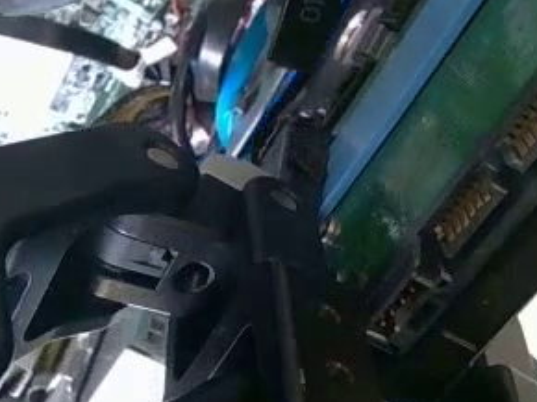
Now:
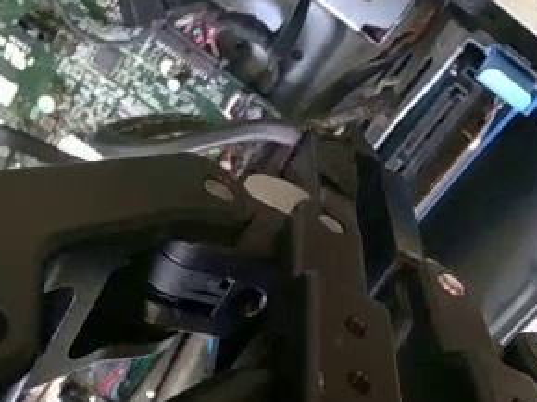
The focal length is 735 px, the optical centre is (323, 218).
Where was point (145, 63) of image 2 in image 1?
out of view
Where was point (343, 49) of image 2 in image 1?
out of view
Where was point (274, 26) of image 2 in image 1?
out of view
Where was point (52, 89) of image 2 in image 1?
out of view
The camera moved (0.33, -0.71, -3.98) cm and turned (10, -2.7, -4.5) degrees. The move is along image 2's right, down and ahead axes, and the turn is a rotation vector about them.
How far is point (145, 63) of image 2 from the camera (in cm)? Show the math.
In image 1: out of view, so can't triangulate
Estimated depth ≈ 34.7 cm
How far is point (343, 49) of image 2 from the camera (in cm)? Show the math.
In image 1: out of view, so can't triangulate
Estimated depth ≈ 35.0 cm
